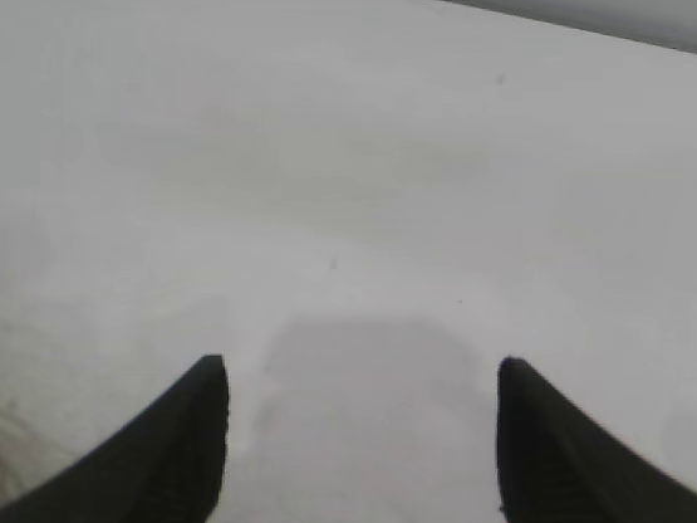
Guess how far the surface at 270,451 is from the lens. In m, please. 0.282 meters
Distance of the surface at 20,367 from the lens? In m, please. 0.295 meters
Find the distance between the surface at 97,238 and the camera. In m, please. 0.312 meters
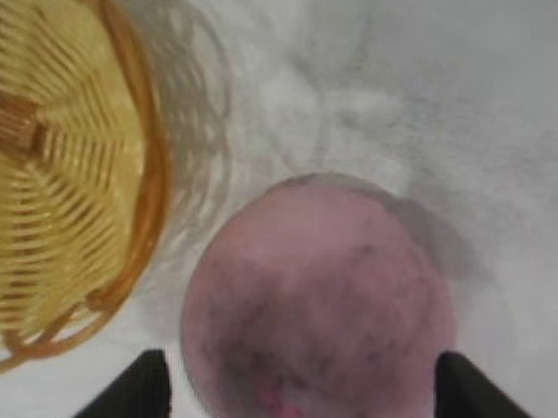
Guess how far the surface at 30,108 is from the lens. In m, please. 0.180 meters
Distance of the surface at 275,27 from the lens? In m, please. 0.187 meters
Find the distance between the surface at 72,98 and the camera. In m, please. 0.178 meters
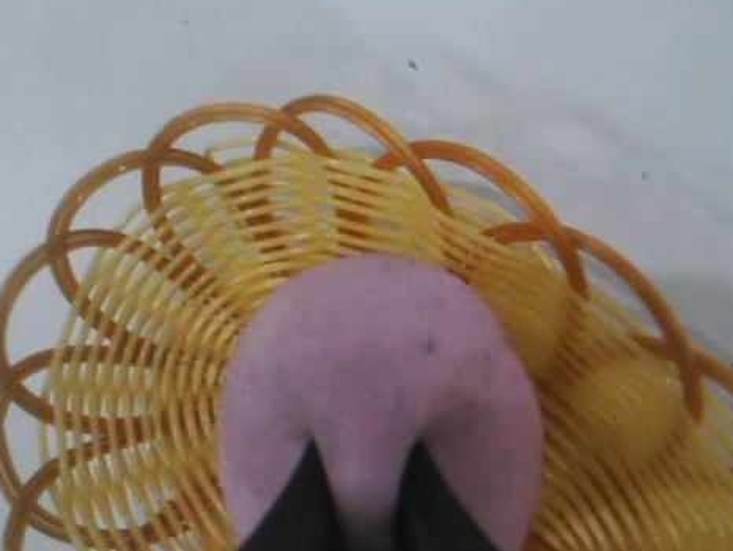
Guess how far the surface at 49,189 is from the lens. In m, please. 0.240 meters
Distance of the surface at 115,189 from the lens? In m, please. 0.232 meters
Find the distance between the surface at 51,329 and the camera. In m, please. 0.232 meters
